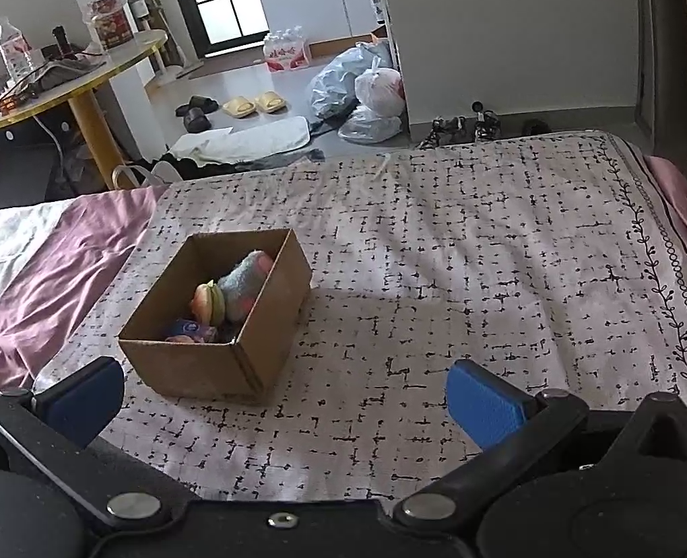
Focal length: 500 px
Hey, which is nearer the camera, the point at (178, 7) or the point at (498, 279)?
the point at (498, 279)

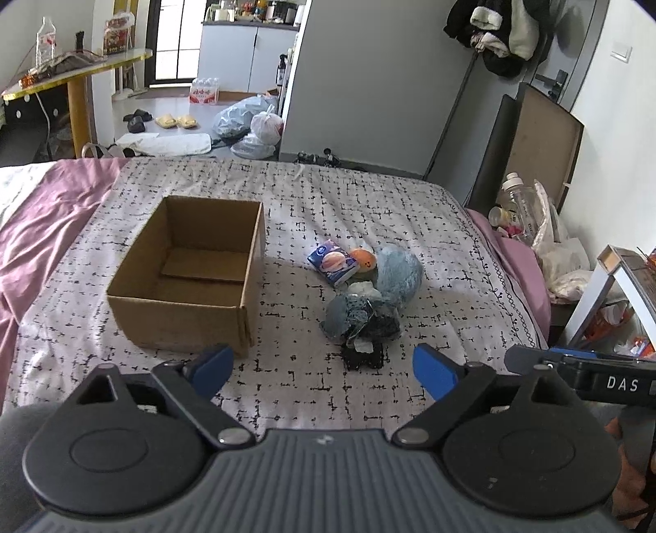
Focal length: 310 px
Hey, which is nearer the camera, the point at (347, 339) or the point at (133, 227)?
the point at (347, 339)

